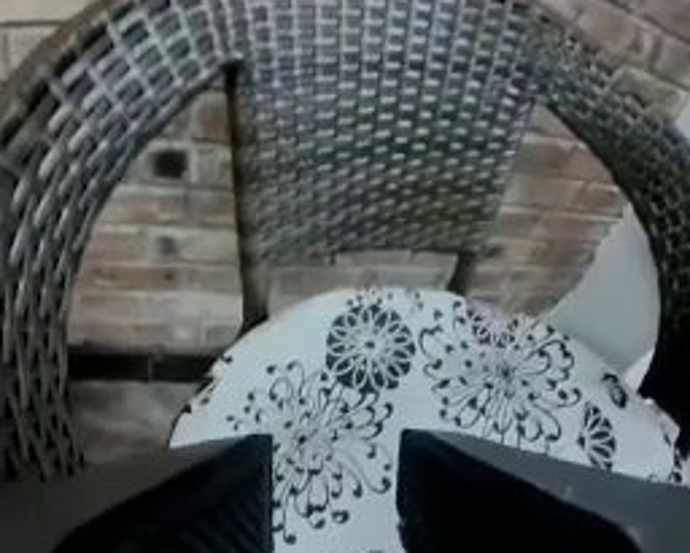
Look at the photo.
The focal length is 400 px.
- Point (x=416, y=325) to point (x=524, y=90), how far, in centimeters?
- 24.6 centimeters
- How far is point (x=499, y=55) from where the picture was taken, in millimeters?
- 322 millimeters
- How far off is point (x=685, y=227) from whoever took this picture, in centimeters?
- 31.9 centimeters
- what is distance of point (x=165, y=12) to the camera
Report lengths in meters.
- 0.197 meters
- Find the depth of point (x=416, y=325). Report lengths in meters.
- 0.394 meters
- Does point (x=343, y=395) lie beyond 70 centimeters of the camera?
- nope
